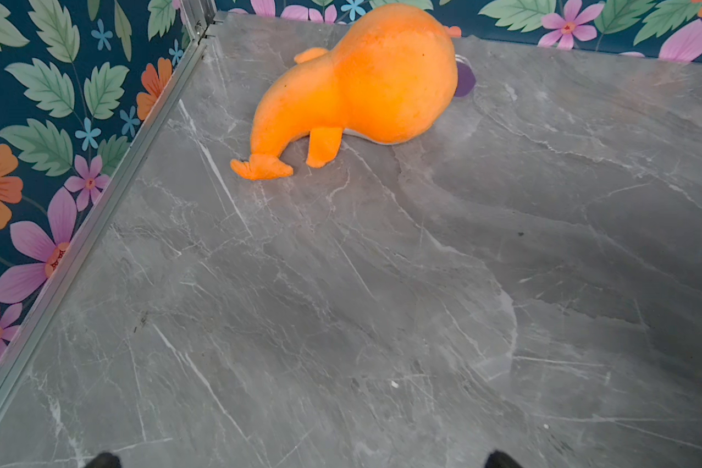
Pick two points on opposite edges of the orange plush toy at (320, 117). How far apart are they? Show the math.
True span ≈ 22.6 cm
Edge pixels: (234, 170), (451, 39)
Span in pixels = √((451 - 234)² + (170 - 39)²) = 253 px
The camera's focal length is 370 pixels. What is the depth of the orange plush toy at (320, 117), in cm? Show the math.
Depth = focal length × true span / span in pixels = 370 × 22.6 / 253 = 33.1 cm
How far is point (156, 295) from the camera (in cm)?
33.2
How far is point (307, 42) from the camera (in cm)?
47.6
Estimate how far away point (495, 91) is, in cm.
40.6
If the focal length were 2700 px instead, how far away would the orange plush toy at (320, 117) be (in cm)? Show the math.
Depth = focal length × true span / span in pixels = 2700 × 22.6 / 253 = 241.2 cm
